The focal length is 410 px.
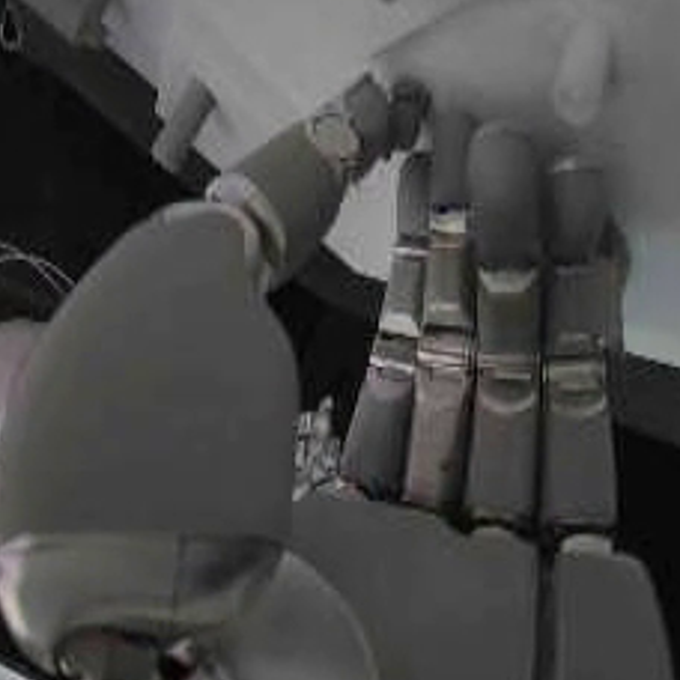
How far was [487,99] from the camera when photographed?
0.324ft

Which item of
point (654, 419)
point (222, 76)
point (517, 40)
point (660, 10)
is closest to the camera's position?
point (660, 10)

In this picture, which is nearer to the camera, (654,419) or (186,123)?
(186,123)

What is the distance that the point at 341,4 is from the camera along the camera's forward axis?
0.091m

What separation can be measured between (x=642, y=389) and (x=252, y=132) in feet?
0.795

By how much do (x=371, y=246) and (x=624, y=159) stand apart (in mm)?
199

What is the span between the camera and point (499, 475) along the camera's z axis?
8.2cm

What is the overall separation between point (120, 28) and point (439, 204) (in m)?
0.219

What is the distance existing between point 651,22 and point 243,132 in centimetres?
18.0

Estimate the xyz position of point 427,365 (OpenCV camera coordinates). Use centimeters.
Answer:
(2.1, 0.5, 9.8)

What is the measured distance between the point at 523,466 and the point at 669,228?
0.072 metres

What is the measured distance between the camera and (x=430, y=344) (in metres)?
0.099

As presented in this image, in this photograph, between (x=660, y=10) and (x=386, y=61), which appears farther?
(x=386, y=61)

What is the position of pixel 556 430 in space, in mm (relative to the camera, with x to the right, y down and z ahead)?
(46, 17, 81)

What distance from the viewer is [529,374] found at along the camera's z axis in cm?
8.6

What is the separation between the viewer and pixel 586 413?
3.14 inches

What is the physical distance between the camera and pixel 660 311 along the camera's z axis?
126 millimetres

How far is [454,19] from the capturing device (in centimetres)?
8.2

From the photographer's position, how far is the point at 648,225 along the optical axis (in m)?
0.097

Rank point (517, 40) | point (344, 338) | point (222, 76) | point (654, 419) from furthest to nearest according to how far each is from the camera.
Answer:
point (344, 338) > point (654, 419) > point (222, 76) > point (517, 40)

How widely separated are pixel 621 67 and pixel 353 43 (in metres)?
0.072

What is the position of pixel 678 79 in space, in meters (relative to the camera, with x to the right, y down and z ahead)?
(0.069, -0.039, 0.058)
